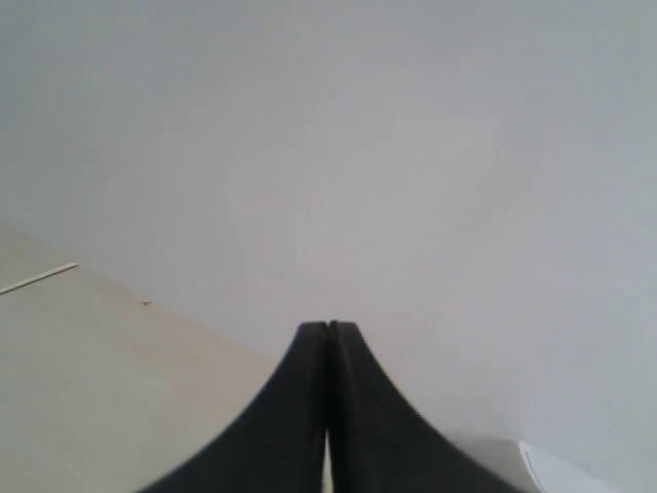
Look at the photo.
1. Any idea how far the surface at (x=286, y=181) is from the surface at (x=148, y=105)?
8.0 inches
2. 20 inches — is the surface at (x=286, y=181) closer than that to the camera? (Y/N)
N
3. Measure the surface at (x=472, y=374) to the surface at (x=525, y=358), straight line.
2.7 inches
